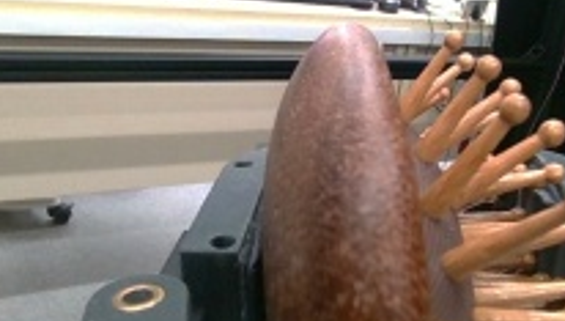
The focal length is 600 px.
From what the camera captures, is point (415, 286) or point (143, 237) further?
point (143, 237)

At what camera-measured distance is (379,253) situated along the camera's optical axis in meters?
0.066

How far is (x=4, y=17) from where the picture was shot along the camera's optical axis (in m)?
1.096

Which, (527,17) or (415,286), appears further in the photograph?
(527,17)

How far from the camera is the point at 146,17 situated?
47.13 inches

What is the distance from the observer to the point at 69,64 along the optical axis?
91.7 cm

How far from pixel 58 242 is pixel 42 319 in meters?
0.332

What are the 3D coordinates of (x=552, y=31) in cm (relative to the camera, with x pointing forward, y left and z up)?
(123.8, -58.7, 28.0)

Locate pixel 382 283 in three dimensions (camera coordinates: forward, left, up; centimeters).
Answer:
(6.5, -1.1, -1.4)

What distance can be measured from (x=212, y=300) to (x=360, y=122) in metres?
0.032

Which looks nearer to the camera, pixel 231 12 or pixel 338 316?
pixel 338 316

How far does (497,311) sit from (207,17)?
122.3cm

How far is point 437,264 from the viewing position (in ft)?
0.284

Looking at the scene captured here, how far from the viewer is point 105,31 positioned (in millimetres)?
1169

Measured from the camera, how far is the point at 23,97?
4.048 ft

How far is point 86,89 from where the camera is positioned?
1.268m

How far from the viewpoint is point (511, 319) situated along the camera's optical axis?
8.4 cm

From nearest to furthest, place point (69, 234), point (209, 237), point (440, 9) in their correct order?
point (209, 237)
point (440, 9)
point (69, 234)

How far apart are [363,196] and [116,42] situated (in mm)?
1185

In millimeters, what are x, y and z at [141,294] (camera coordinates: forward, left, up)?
(77, 17, -17)

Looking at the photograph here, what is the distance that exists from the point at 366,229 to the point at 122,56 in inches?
36.85

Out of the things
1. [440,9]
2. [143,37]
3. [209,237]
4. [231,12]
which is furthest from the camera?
[440,9]

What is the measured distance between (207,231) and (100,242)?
5.789 ft
